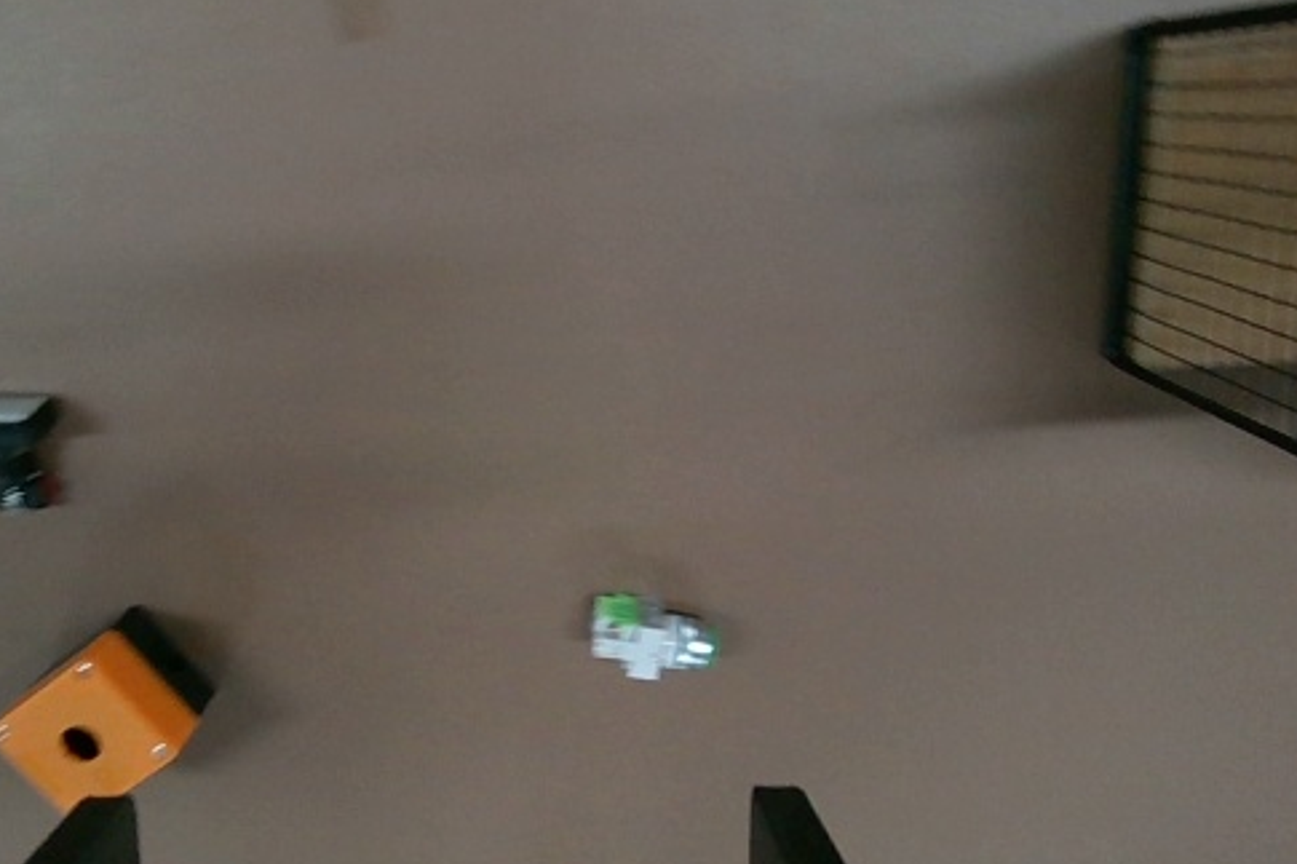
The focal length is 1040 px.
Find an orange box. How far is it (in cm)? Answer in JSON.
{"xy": [100, 712], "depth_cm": 53.6}
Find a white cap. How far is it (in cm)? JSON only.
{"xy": [4, 437], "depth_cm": 53.0}
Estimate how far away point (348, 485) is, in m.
0.56
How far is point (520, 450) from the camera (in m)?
0.55
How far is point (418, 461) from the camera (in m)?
0.55
